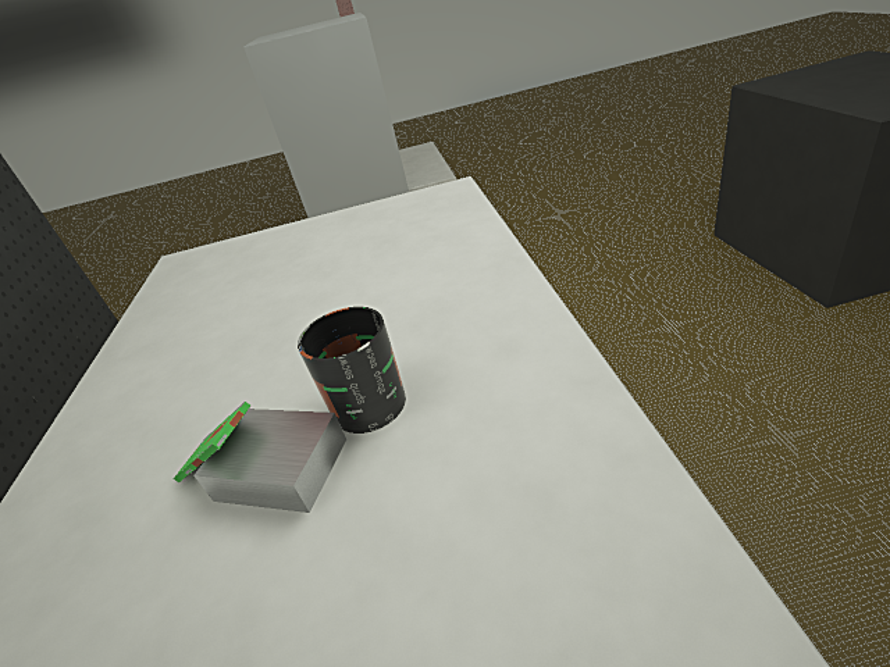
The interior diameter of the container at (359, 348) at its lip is 2.8 inches.
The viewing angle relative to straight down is 55 degrees.
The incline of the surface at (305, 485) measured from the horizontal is 90 degrees.
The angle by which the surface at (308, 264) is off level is 0 degrees.
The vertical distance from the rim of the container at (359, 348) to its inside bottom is 3.2 inches.
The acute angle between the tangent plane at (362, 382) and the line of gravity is 2 degrees.
